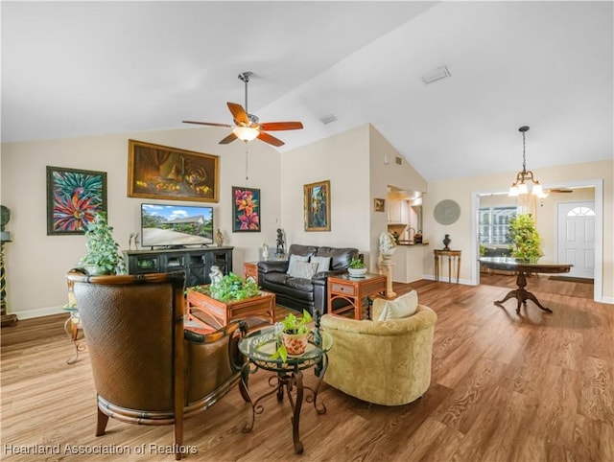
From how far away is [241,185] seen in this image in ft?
20.9

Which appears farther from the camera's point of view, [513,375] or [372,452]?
[513,375]

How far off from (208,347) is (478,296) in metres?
5.21

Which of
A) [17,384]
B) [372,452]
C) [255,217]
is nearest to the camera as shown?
[372,452]

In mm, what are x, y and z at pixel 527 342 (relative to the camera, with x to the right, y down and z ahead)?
(2510, 1274, 3197)

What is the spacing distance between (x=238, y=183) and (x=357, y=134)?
2.80m

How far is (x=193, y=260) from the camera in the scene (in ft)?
17.5

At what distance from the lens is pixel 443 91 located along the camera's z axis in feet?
13.5

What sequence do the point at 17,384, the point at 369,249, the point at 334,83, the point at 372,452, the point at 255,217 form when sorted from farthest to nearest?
the point at 255,217, the point at 369,249, the point at 334,83, the point at 17,384, the point at 372,452

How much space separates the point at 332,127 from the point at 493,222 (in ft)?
20.7

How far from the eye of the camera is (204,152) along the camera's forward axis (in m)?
5.82

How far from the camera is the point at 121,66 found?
268 centimetres

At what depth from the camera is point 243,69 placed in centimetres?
332

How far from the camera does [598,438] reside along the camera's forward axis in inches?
69.2

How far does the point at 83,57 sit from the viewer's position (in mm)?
2412

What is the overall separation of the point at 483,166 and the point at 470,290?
8.53 ft

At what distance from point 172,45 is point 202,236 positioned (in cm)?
378

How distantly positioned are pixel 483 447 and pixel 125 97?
4.68m

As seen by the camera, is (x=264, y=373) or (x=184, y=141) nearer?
(x=264, y=373)

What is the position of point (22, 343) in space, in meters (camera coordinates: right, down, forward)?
(-3.29, 1.30, 3.24)

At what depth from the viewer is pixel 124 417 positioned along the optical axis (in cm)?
161

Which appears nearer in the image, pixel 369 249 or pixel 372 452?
pixel 372 452

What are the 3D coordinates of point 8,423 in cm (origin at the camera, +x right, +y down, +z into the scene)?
(-205, 132, 193)
